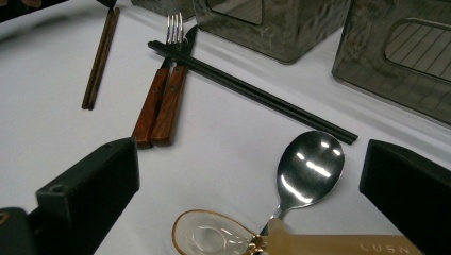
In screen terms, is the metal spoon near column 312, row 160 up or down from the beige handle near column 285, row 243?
up
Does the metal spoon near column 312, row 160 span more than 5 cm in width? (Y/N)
N
